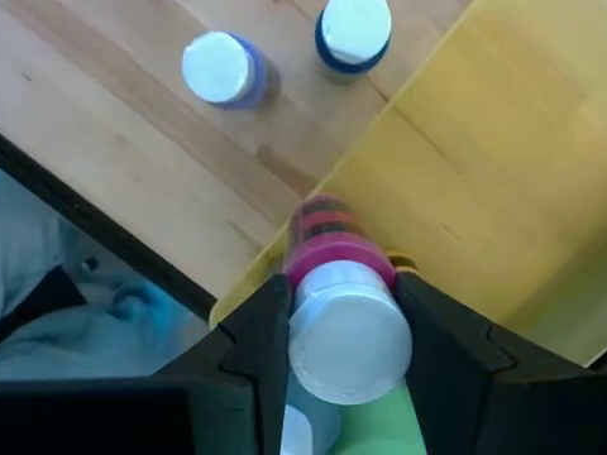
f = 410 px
How far into the scene is the spot at pixel x=302, y=303, counting from the camera? Give it in cm. Answer in JSON.
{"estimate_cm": 9.2}
Let me know the depth of the spot at pixel x=247, y=266. Give it in cm. Answer in JSON.
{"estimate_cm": 29.3}
What's the range from the camera to the spot at pixel x=5, y=303? Give it in cm. Answer in JSON.
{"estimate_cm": 60.4}
Is distance camera to the spot at pixel x=271, y=90 smaller than 10 cm? Answer in JSON.
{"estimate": false}
Looking at this photo, what's the depth of the spot at pixel x=38, y=367? Give it in cm. Answer in JSON.
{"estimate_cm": 57.3}
Quick one: depth of the spot at pixel x=61, y=252? Give it in cm. Answer in JSON.
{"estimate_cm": 62.9}
